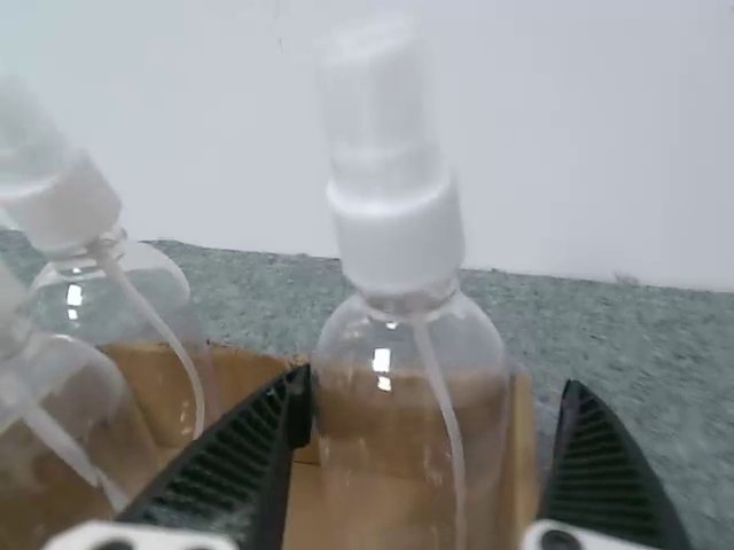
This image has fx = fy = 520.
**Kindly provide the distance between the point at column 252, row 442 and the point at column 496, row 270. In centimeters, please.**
22.4

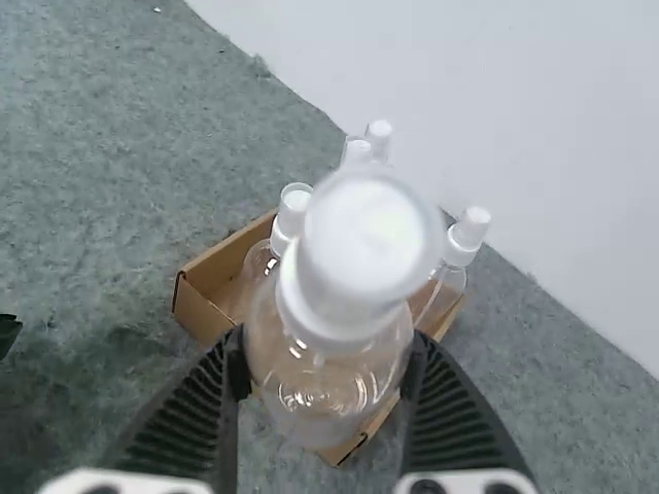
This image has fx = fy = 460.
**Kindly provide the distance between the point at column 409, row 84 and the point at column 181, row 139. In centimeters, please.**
23.4

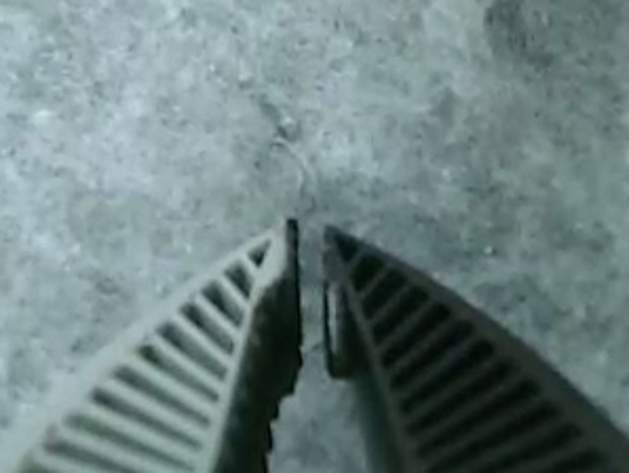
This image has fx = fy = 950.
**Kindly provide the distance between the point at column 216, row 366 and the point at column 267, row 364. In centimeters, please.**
0.9

